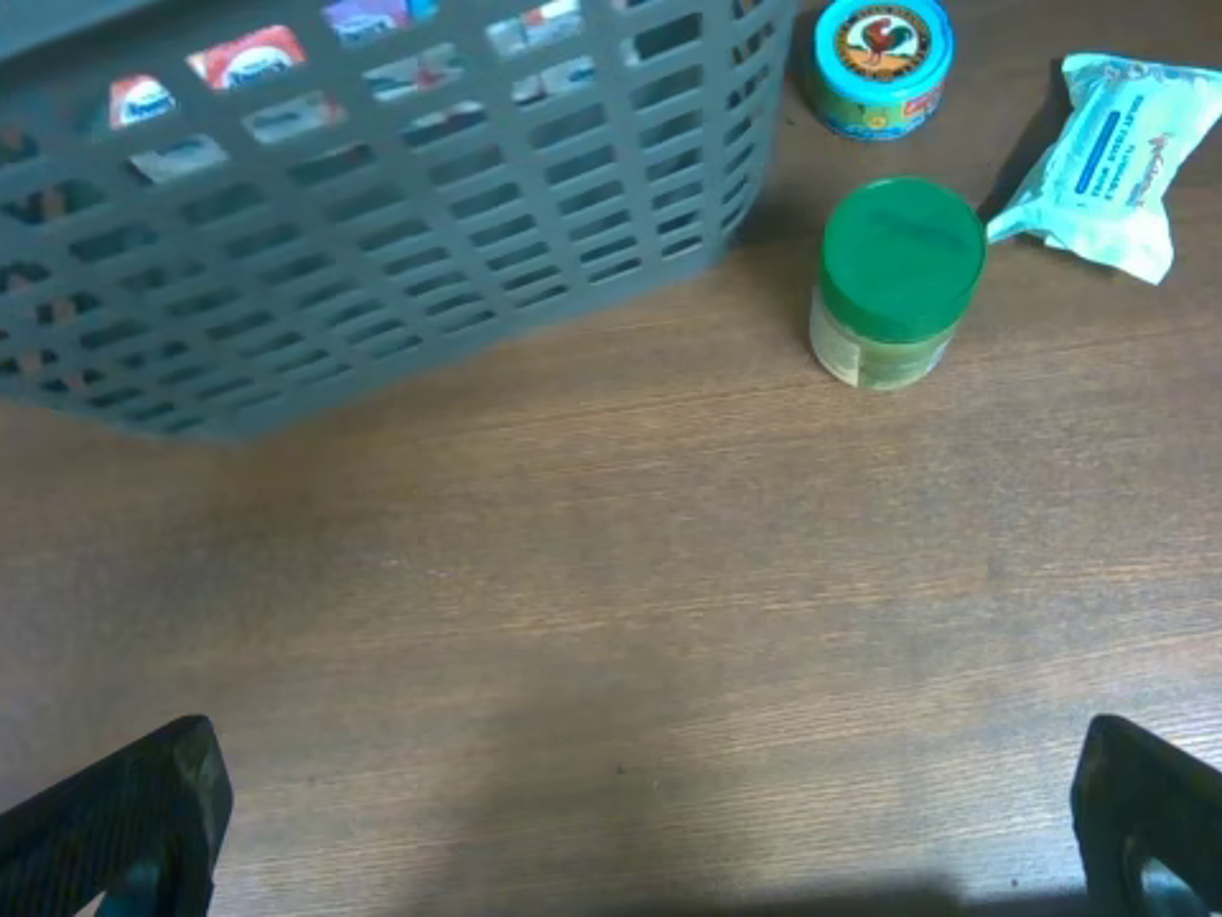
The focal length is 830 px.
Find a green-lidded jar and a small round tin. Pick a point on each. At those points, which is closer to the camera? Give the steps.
Green-lidded jar: at (902, 250), depth ≈ 33.8 cm
Small round tin: at (884, 42), depth ≈ 42.8 cm
Comparison: 33.8 < 42.8
Closer to the camera: green-lidded jar
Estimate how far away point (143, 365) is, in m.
0.325
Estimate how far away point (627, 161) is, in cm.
30.0
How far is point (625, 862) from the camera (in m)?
0.360
